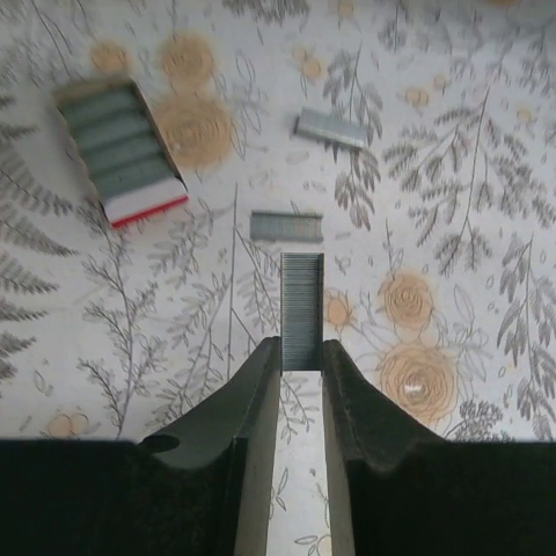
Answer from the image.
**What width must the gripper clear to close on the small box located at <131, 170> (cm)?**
3.9

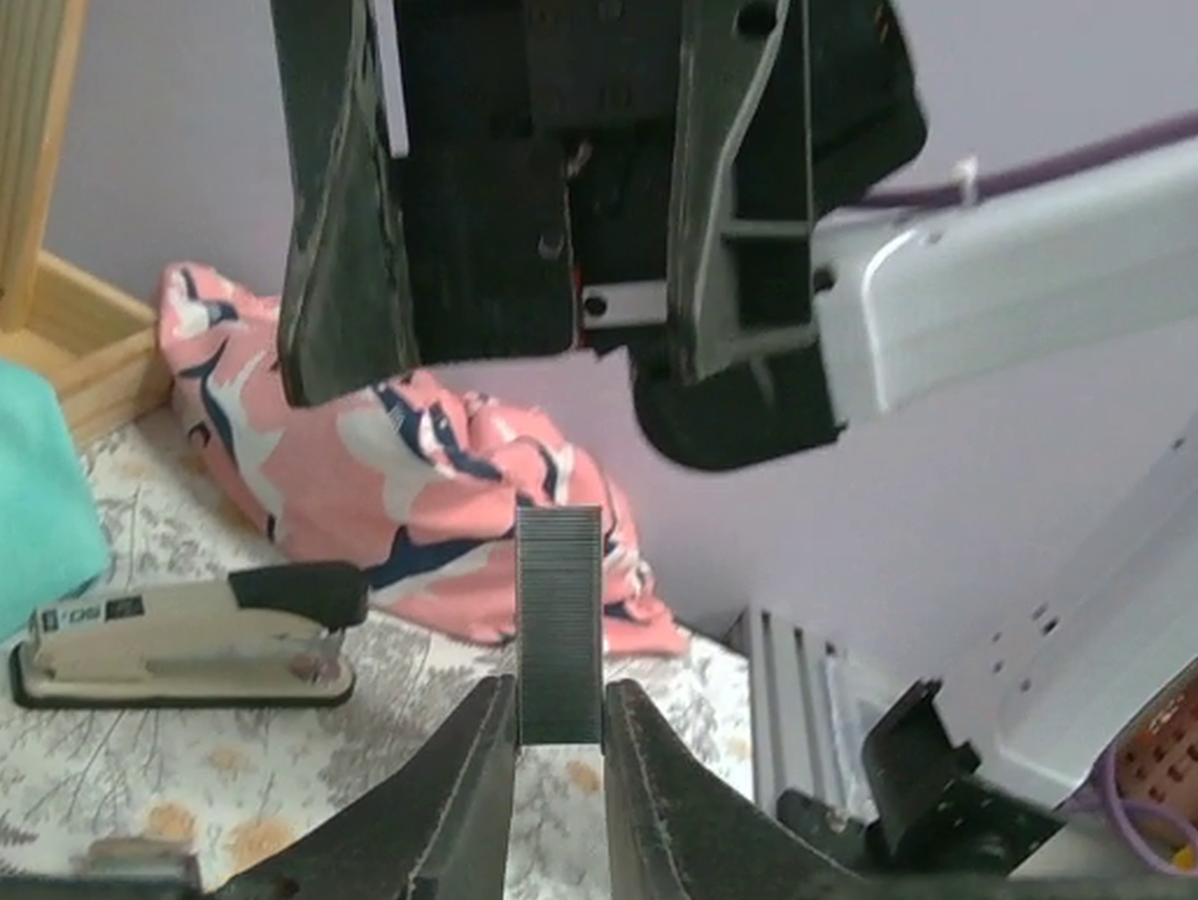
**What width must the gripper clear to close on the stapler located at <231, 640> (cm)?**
5.7

